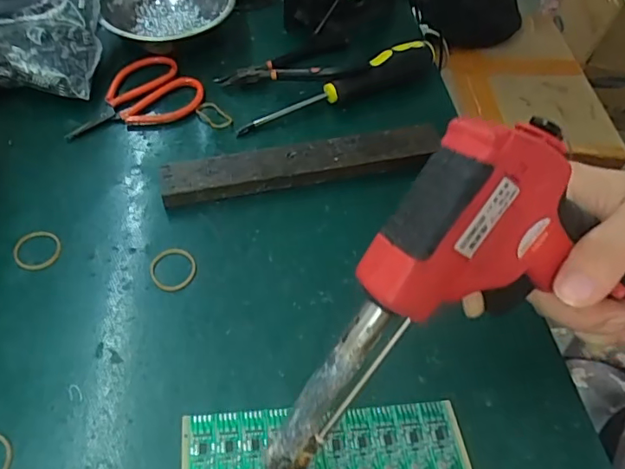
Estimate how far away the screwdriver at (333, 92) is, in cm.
41.8
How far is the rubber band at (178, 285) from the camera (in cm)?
32.9
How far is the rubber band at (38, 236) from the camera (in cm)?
33.9
